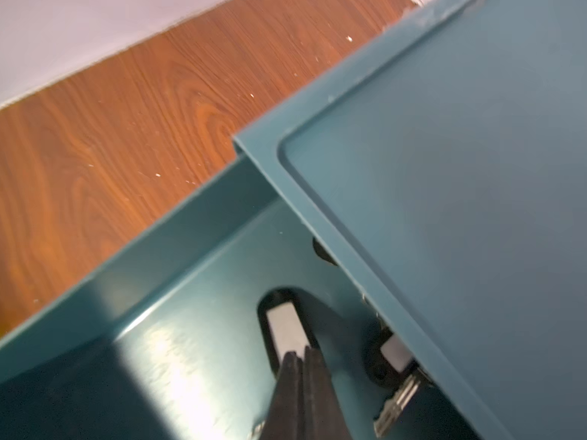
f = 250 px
Q1. Tell which is farther away: the point at (13, 182) or the point at (474, 231).
A1. The point at (13, 182)

Q2. Tell which is farther away: the point at (283, 58) or the point at (370, 211).
A2. The point at (283, 58)

Q3. Tell which is farther away: the point at (285, 382) or the point at (119, 200).
A3. The point at (119, 200)

Q4. Could you check if the point at (121, 46) is closer to the camera than 58 centimeters? Write 1 for yes and 0 for no.
A4. 1

